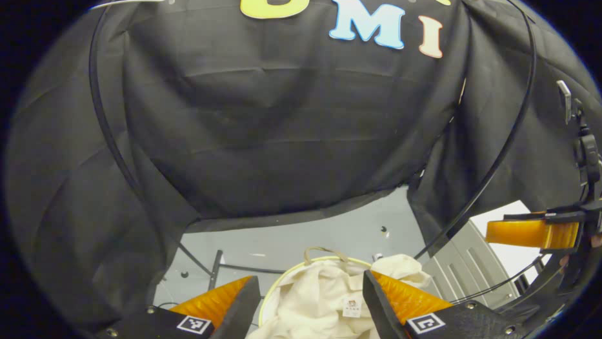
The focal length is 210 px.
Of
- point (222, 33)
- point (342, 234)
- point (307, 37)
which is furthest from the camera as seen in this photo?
point (342, 234)

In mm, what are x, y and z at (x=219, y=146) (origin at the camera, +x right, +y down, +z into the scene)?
(-365, -116, 864)

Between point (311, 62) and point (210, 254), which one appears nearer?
point (311, 62)

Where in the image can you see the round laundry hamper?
(271,296)

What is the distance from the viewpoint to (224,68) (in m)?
0.679

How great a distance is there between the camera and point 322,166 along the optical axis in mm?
1079

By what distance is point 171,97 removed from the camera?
2.220 ft

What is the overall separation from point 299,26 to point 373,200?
1.307 m

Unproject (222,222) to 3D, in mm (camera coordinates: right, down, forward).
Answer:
(-439, 331, 1058)

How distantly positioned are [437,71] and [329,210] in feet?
3.851

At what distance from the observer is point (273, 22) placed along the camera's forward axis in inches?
24.20

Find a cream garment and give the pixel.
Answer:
(322, 319)

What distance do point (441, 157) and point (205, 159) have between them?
1485mm

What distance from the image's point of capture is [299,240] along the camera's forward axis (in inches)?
40.98

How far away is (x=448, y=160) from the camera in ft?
3.787

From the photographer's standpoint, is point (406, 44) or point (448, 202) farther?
point (448, 202)

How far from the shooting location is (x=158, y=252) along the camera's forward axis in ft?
2.340

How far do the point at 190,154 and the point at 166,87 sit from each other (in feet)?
1.190

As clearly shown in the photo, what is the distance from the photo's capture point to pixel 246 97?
0.774m
